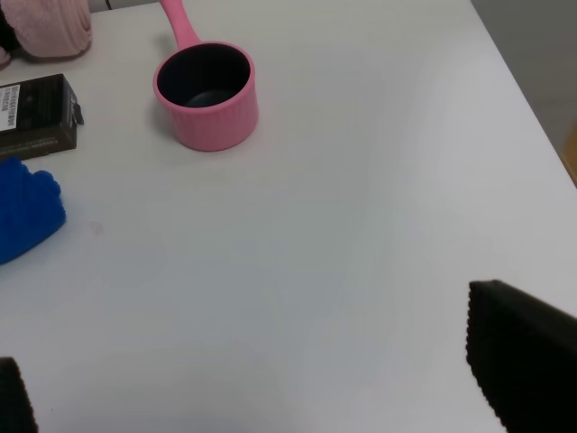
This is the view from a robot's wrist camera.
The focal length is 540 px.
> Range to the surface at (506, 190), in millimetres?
410
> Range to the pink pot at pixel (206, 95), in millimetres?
487
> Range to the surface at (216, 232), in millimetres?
400
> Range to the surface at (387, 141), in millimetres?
451
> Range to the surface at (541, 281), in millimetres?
359
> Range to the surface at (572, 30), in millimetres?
799
